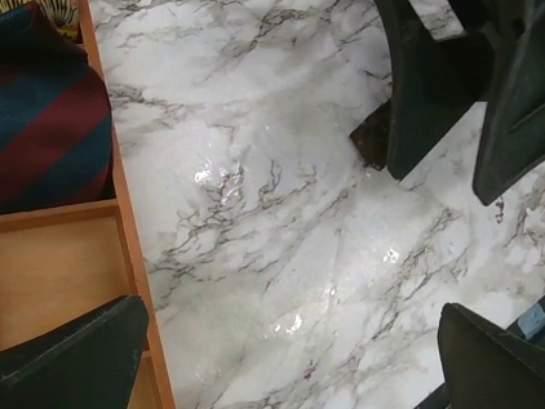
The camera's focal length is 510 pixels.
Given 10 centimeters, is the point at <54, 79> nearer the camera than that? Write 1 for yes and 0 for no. 0
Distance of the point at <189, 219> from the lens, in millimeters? approximately 338 millimeters
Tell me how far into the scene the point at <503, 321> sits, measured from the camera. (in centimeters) approximately 41.2 centimeters
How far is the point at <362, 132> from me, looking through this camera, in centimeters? approximately 39.0 centimeters
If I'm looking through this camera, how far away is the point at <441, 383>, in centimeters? approximately 38.4 centimeters
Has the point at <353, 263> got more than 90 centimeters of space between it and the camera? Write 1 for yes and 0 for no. 0
